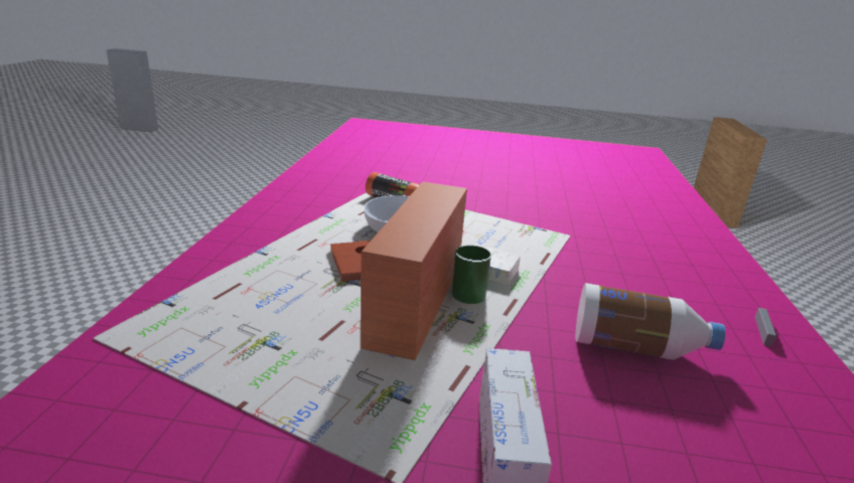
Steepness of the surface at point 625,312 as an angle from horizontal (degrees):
45
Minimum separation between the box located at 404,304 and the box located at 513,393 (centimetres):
8.8
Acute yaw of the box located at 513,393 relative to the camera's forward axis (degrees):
1
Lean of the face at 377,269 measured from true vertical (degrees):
0
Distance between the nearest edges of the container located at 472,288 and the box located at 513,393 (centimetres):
18.2
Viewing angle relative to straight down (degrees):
64
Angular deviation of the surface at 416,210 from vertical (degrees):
90
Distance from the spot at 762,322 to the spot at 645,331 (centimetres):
20.6
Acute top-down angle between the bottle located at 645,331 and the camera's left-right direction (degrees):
14
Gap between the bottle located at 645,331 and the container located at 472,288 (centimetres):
11.7
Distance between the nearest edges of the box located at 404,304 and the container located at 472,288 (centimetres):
0.5
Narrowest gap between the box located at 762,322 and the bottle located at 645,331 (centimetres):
8.5
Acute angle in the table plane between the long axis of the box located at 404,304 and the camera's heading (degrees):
13
